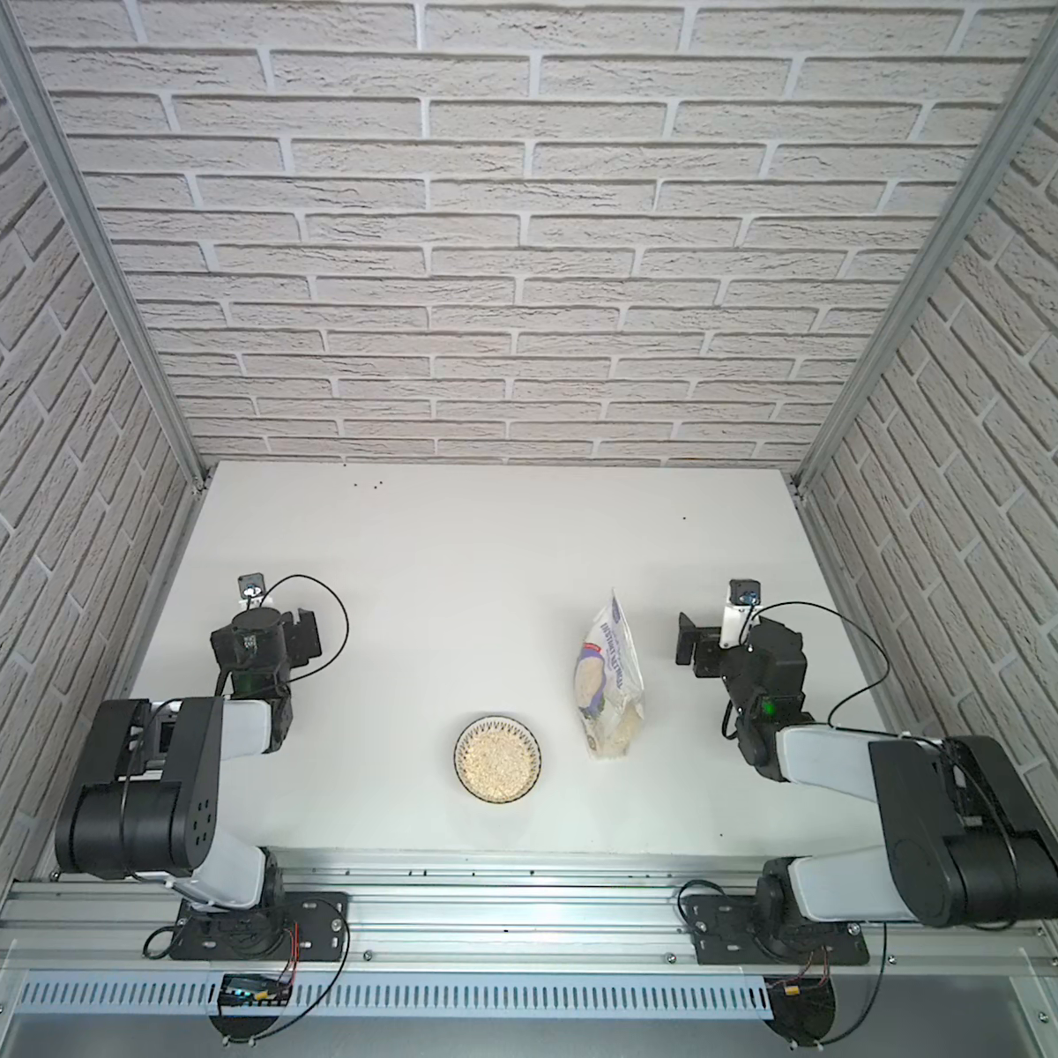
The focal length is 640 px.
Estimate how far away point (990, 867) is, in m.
0.433
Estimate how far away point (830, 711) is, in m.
0.664
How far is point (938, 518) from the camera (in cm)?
91.5
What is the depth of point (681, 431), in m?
1.185
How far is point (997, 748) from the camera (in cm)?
48.5
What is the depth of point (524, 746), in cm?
85.6
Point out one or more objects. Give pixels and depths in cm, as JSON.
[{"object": "patterned white breakfast bowl", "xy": [497, 758], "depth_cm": 83.0}, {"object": "white oats bag", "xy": [608, 680], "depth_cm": 81.2}, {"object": "oats in bowl", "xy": [497, 761], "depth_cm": 82.8}]
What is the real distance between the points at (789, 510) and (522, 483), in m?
0.498
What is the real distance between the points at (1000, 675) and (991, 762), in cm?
43.1
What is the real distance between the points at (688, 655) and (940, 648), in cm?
37.7
